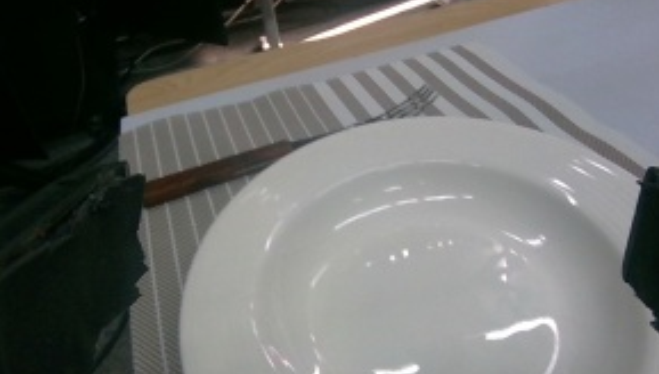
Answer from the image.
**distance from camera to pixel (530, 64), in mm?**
383 millimetres.

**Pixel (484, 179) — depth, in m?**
0.258 metres.

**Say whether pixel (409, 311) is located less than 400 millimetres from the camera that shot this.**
Yes.

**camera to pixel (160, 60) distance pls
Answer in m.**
1.824 metres.

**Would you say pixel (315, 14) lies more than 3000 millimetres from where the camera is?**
No.

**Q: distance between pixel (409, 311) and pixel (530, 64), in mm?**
253 millimetres.

